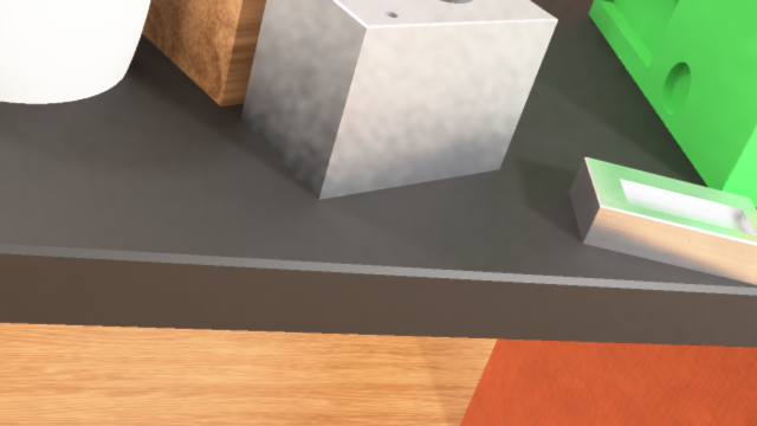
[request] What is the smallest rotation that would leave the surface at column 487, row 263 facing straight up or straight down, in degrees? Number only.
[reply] 0
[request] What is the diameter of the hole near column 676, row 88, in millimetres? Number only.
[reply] 25
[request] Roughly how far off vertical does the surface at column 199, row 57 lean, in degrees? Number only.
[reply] 0
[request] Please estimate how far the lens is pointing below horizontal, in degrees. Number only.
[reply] 32
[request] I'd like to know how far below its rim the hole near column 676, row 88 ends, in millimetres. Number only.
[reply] 5
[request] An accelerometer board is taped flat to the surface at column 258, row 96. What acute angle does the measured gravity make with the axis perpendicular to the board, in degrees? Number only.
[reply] 90
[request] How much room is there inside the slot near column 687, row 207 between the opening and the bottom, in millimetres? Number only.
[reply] 4
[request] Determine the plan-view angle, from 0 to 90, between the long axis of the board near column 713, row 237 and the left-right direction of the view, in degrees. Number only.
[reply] 1
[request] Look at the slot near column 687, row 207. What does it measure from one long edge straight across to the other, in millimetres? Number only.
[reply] 18
